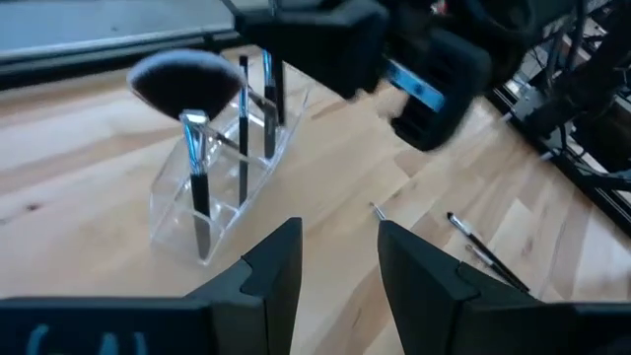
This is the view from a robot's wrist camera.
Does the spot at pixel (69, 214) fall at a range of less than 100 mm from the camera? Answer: No.
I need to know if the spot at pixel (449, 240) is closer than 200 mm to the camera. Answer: No.
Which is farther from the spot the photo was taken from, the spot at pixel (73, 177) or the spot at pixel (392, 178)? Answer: The spot at pixel (392, 178).
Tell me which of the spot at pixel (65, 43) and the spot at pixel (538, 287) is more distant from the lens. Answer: The spot at pixel (538, 287).
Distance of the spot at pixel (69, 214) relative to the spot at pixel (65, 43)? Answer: 173 mm.
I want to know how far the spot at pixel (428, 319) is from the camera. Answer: 72 mm.
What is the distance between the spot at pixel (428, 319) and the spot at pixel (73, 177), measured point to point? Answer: 285 mm.
